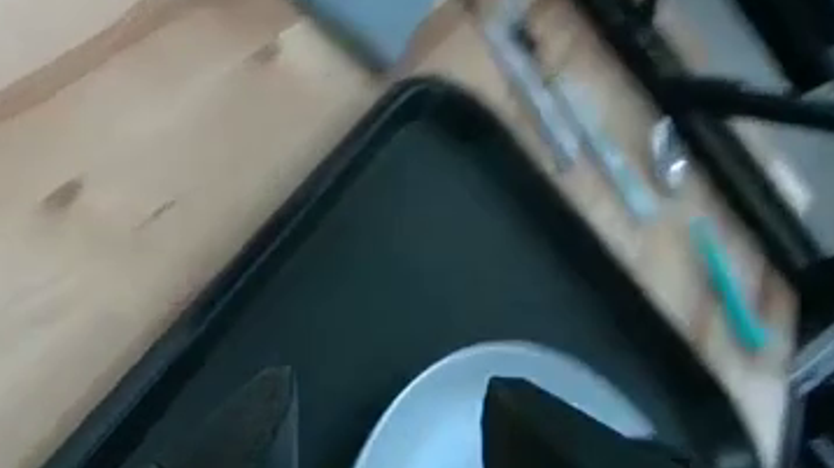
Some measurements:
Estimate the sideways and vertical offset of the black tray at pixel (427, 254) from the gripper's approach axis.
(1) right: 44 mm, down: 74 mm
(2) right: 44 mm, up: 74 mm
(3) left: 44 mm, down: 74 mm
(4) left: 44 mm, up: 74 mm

1

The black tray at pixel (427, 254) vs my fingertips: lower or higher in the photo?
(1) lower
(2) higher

2

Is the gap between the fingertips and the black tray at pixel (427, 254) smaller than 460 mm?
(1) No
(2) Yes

2

